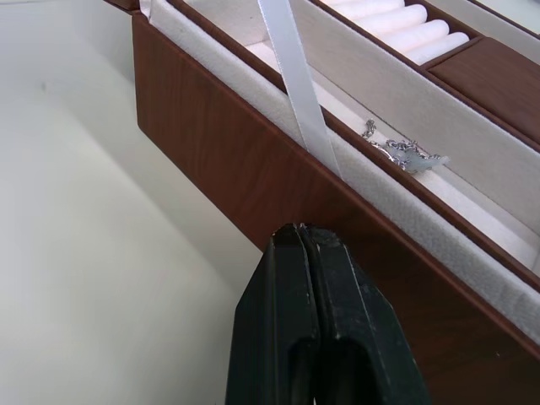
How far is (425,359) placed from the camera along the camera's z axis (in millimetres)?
88

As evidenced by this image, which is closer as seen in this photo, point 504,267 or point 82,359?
point 504,267

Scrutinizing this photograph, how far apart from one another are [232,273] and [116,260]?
3.9cm

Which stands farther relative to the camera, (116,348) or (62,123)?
(62,123)

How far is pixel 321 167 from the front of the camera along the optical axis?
0.086m

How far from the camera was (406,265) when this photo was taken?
8.0 cm

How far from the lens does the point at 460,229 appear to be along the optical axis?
0.073m

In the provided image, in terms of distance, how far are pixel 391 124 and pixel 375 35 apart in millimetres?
41

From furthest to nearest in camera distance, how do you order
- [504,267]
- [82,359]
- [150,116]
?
[150,116] > [82,359] > [504,267]

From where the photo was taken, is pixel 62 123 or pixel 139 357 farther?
pixel 62 123

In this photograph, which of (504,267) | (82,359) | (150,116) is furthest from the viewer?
(150,116)

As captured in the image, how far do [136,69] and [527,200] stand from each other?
150mm

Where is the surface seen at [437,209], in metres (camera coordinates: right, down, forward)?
(0.038, 0.002, 0.074)

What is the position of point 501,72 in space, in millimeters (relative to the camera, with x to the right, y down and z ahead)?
(101, -56, 143)

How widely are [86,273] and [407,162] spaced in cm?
11.6

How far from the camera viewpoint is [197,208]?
0.131 m

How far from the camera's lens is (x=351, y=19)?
0.146 meters

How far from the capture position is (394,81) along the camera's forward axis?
5.03 inches

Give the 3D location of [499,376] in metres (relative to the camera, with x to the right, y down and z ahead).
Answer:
(0.053, 0.040, 0.075)

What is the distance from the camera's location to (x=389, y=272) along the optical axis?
84 mm

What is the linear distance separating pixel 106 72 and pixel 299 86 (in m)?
0.126

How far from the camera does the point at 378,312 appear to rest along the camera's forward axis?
0.208ft

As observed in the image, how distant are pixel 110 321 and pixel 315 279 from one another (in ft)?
0.220
